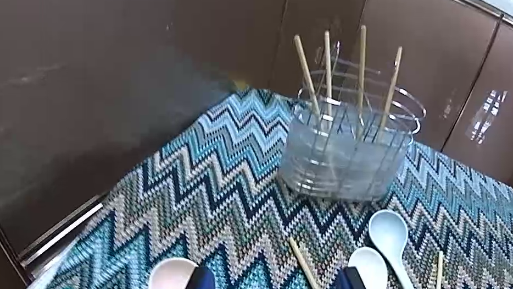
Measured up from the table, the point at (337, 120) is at 4.3 inches.
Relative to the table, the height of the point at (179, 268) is 0.9 inches.
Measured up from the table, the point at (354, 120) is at 4.5 inches.
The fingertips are 6.2 inches off the table.
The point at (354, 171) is 1.9 inches above the table.
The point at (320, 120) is 4.1 inches above the table.
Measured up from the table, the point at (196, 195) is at 0.0 inches.
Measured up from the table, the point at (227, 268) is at 0.0 inches.
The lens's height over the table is 10.6 inches.
